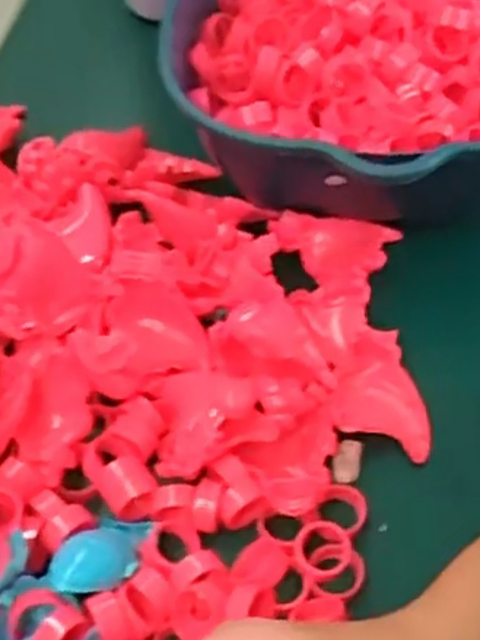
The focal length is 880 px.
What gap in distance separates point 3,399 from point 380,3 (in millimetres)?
307

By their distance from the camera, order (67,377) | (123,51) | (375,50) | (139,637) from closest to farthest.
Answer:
1. (139,637)
2. (67,377)
3. (375,50)
4. (123,51)

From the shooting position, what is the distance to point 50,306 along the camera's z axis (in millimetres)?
464

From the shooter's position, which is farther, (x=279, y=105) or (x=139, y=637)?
(x=279, y=105)

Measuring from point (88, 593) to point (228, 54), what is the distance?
0.321 metres

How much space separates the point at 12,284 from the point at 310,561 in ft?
0.654

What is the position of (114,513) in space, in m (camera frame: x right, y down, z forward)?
(-0.060, 0.093, 0.423)

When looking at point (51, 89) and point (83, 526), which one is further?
point (51, 89)

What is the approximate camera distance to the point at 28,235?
44.9cm

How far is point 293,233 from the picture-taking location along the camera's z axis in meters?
0.513

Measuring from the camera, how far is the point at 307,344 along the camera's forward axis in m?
0.462

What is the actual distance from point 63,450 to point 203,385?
0.251ft

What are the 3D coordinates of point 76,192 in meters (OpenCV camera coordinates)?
(-0.093, -0.072, 0.511)

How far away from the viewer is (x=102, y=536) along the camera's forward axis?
410mm

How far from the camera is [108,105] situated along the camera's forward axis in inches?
30.31

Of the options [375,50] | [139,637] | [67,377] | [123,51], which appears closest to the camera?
[139,637]

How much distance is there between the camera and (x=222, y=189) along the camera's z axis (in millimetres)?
553

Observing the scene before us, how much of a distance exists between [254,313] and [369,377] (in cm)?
7.2

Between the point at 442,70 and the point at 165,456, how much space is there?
27.0 centimetres

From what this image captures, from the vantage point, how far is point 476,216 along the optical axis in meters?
0.531

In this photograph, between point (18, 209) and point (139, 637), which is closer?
point (139, 637)

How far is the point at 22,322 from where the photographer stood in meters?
0.457

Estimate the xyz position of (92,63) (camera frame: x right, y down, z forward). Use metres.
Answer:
(-0.118, -0.205, 0.723)
